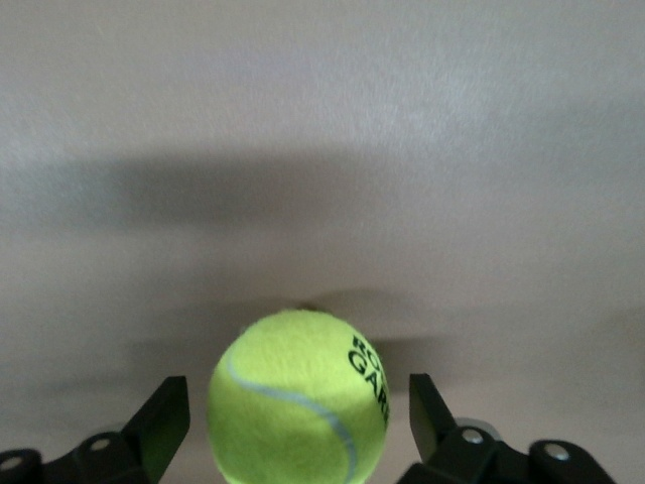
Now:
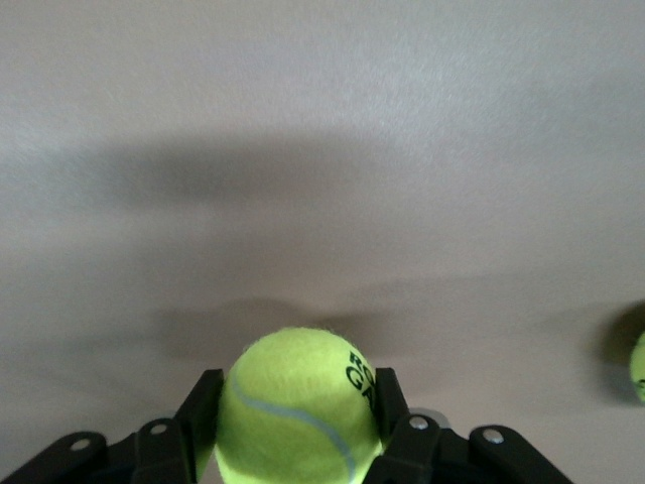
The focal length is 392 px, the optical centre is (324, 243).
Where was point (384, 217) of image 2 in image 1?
[426, 185]
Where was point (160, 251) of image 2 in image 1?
[153, 221]
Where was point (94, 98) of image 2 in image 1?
[78, 27]
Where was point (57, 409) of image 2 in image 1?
[21, 416]
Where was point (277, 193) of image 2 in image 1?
[298, 152]
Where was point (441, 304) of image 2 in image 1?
[490, 294]
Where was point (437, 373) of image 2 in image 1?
[482, 380]
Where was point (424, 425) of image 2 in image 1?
on the gripper
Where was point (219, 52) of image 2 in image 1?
out of view
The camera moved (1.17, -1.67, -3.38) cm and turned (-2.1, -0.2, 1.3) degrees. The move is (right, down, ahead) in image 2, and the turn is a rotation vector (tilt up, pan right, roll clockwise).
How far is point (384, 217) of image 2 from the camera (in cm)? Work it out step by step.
In image 1: (426, 185)
Lens distortion: small
Without the rotation = (426, 185) rotated by (2.1, 0.2, -1.3) degrees = (427, 168)
Disparity in y = 168 − 217 = -49 px
Pixels from centre = 168 − 243 = -75 px
Depth = (focal length × move down − pixels from centre × move ahead) / disparity = (392 × (-1.67) − (-75) × (-3.38)) / (-49) = (-654.64 − 253.5) / (-49) = -908.14 / (-49) = 18.5 cm
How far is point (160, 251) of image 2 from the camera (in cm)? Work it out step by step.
In image 1: (153, 221)
Lens distortion: small
Without the rotation = (153, 221) rotated by (2.1, 0.2, -1.3) degrees = (154, 210)
Disparity in y = 210 − 251 = -41 px
Pixels from centre = 210 − 243 = -33 px
Depth = (focal length × move down − pixels from centre × move ahead) / disparity = (392 × (-1.67) − (-33) × (-3.38)) / (-41) = (-654.64 − 111.54) / (-41) = -766.18 / (-41) = 18.7 cm
